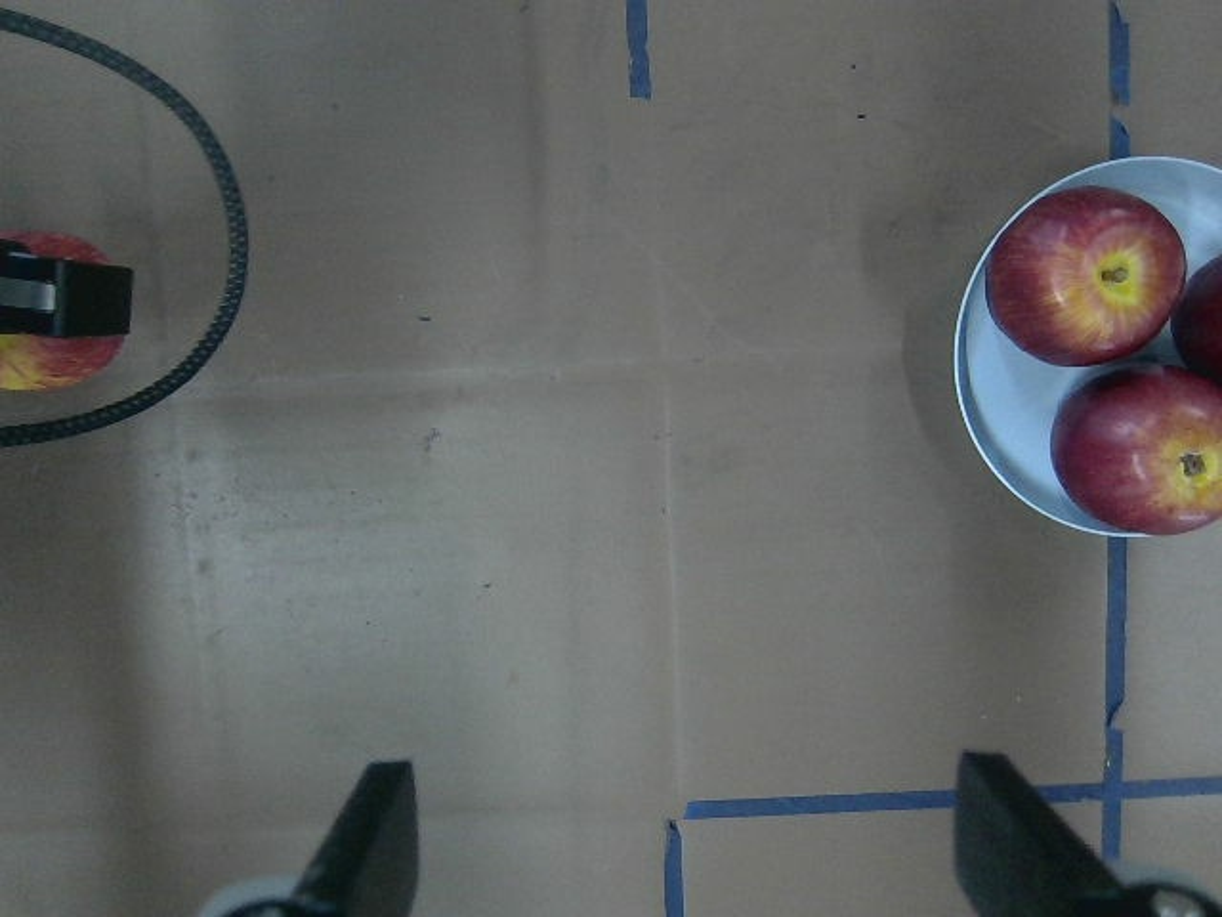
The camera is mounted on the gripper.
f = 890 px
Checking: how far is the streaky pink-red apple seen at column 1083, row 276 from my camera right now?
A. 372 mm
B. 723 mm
A
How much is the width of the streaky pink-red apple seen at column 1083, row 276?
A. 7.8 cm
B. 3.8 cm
A
